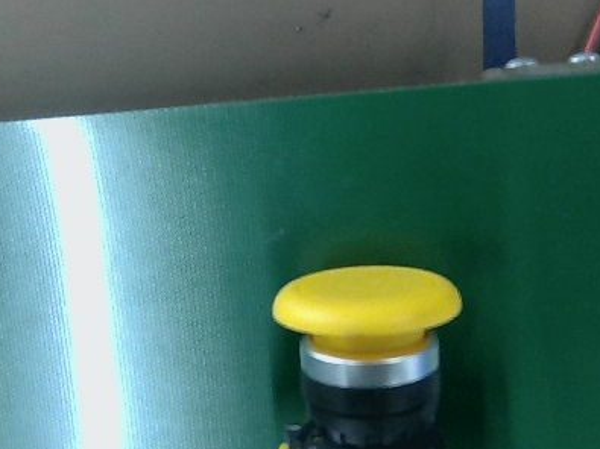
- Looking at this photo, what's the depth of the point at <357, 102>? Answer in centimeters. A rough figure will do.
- 16 centimetres
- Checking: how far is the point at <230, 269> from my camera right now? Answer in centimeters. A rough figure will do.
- 17 centimetres
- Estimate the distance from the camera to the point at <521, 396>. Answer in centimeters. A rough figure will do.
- 17 centimetres
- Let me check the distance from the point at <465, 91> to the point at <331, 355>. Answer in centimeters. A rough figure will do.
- 7 centimetres
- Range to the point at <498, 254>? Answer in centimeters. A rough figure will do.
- 16 centimetres
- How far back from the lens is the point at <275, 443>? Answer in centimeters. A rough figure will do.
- 18 centimetres
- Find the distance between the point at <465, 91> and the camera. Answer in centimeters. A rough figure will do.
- 16 centimetres
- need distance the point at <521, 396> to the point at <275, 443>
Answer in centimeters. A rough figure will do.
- 6 centimetres
